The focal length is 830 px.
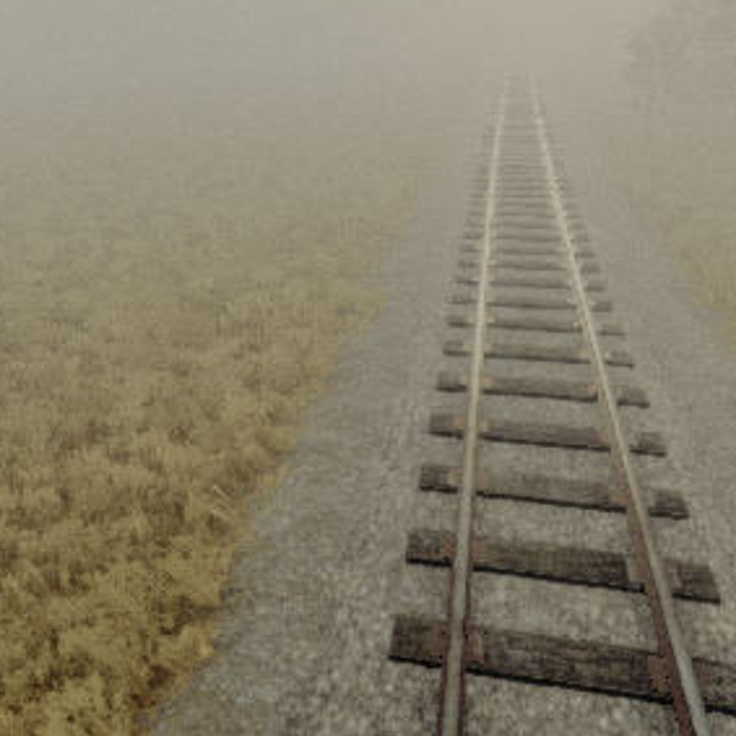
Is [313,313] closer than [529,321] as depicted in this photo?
No

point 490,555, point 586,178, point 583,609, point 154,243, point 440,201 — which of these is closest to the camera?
point 583,609

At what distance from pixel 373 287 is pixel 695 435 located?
7115 mm

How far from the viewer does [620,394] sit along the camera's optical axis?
10729 millimetres

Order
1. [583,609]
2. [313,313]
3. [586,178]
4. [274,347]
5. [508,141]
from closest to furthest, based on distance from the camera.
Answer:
[583,609] → [274,347] → [313,313] → [586,178] → [508,141]

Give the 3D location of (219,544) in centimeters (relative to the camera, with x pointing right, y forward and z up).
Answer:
(-156, 845, -179)

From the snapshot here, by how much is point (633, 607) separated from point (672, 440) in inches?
123

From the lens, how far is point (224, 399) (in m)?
10.8

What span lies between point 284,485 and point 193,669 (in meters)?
2.83

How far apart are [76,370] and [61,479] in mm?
3269

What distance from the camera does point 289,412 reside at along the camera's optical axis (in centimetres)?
1079

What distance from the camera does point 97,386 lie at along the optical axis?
10890 millimetres

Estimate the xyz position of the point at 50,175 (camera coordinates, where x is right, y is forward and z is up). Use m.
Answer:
(-10.89, 26.99, 6.62)

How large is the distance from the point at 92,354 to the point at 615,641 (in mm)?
9292

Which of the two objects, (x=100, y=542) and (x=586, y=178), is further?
(x=586, y=178)

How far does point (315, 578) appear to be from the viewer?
7468 millimetres

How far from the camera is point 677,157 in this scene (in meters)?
29.4

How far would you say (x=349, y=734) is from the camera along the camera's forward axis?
225 inches

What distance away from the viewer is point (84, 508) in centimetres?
877

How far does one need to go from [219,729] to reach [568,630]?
279 centimetres

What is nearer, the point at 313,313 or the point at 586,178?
the point at 313,313

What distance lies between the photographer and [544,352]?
12.0 metres
